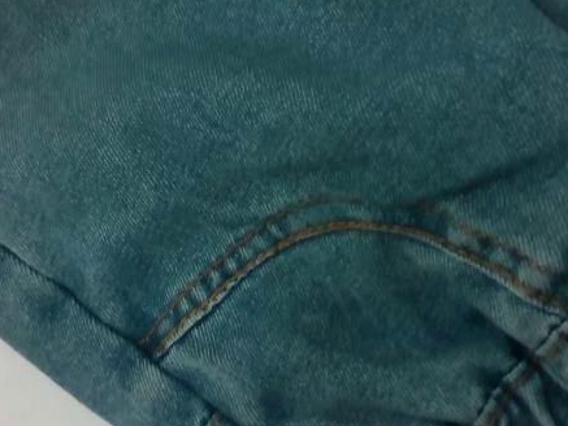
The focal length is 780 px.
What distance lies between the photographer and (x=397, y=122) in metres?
0.193

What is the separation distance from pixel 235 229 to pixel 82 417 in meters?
0.073

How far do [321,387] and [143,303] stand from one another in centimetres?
5.4

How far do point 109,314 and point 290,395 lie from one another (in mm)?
56

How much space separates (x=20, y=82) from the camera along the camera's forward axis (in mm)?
225

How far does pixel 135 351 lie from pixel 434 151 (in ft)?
0.324

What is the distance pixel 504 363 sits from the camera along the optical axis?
0.197 metres

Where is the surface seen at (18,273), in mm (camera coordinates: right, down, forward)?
(-78, 18, 233)

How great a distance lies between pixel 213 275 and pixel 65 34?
79 mm

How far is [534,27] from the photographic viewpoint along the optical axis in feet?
0.617

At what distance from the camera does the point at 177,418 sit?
0.214 metres

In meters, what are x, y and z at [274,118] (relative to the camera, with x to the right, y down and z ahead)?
(-0.002, -0.024, 0.199)

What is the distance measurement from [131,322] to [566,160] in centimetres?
12.1

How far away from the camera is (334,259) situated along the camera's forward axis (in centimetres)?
20.5

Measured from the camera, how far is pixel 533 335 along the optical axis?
7.53 inches

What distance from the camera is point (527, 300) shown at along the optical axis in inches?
7.45

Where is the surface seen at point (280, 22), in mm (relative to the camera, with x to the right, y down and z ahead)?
(-1, -49, 202)

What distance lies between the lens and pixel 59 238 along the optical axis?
22.2cm
